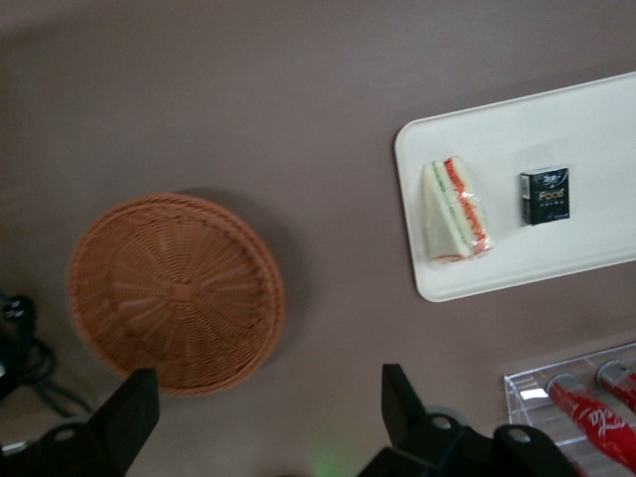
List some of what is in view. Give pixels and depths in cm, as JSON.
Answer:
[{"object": "small black box", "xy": [544, 196], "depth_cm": 51.8}, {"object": "cream tray", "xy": [585, 130], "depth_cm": 52.5}, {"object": "reddish-brown woven basket", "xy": [175, 288], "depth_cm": 56.2}, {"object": "sandwich", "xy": [454, 212], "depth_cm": 52.9}]

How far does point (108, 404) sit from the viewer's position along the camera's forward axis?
11.5cm

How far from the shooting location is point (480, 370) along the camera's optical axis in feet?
2.037

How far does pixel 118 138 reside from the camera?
515 millimetres

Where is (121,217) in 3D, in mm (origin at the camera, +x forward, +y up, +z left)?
(497, 34, 258)

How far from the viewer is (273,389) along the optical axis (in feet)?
2.036

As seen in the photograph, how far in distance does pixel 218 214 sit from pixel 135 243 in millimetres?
144

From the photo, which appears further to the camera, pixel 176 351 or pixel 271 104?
pixel 176 351

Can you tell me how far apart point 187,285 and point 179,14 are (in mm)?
358

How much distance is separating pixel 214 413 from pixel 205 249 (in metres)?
0.285

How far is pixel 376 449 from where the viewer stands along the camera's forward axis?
2.154 ft

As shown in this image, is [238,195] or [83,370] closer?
[238,195]

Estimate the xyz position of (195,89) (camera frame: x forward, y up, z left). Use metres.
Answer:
(0.501, 0.201, 0.164)

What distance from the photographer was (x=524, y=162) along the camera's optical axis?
1.754ft

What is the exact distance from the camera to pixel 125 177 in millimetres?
528

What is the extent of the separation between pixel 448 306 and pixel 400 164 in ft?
0.758

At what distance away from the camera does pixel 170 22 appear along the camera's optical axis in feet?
1.576

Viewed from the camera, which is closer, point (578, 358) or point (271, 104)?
point (271, 104)
